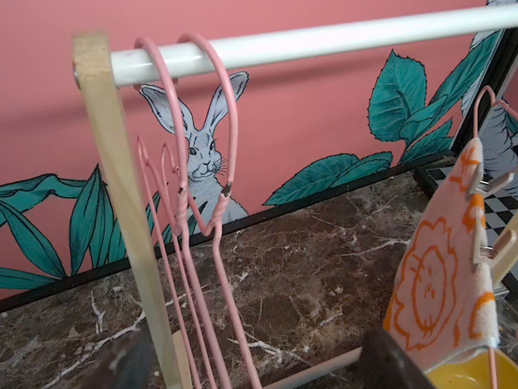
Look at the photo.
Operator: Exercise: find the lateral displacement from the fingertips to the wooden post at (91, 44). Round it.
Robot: Left: 6 centimeters
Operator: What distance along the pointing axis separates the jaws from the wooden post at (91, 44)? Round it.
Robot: 6 centimeters
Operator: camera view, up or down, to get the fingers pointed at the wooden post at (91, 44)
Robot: Up
